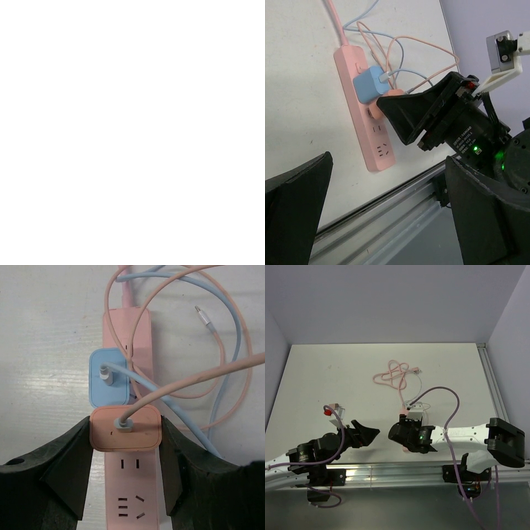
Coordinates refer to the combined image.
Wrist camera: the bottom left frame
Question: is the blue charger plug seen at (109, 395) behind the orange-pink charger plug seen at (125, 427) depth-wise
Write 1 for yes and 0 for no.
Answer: 1

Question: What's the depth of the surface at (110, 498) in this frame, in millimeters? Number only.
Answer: 182

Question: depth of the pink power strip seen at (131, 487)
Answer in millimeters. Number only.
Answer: 180

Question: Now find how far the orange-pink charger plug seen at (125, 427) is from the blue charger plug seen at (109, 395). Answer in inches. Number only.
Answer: 1.3

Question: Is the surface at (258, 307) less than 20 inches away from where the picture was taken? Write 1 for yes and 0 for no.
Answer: 1

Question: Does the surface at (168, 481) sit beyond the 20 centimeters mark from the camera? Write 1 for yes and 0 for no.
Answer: 0

